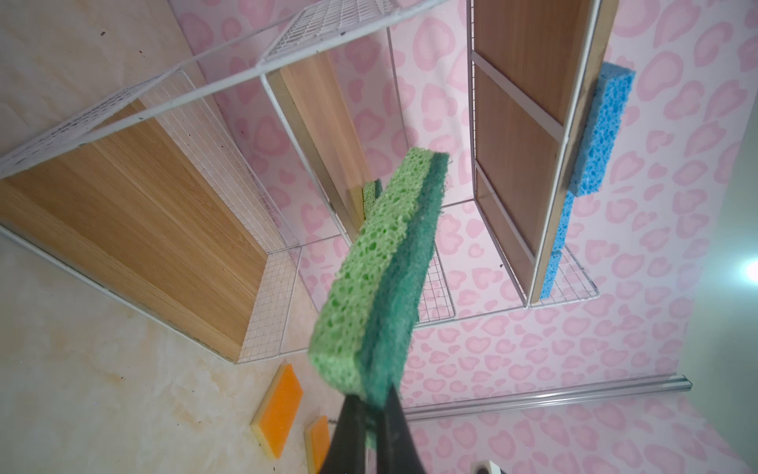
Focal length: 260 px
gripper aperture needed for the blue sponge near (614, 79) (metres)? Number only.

0.019

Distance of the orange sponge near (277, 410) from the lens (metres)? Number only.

0.429

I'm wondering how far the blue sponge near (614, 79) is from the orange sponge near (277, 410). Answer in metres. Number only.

0.528

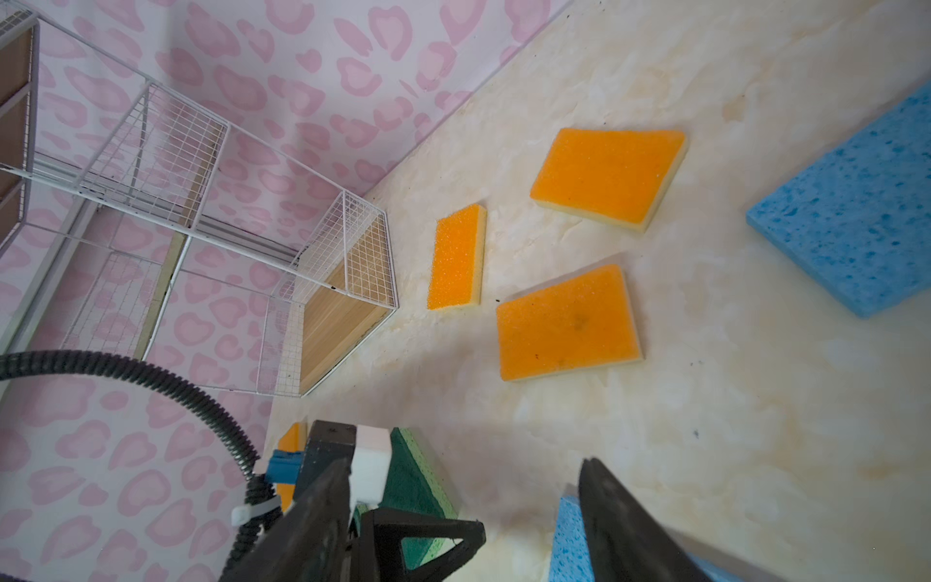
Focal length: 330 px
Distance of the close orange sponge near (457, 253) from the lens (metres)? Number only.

0.380

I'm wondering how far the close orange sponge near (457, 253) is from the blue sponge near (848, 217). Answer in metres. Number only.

0.296

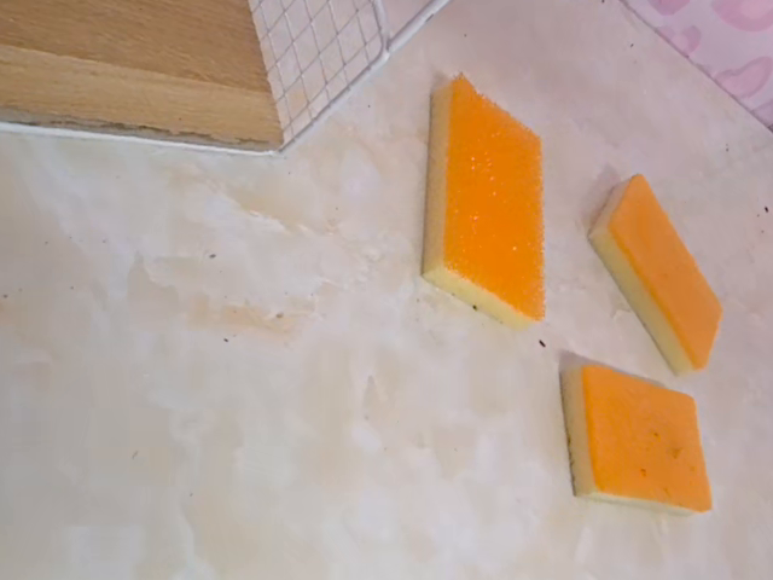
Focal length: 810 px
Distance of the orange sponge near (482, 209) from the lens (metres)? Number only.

0.419

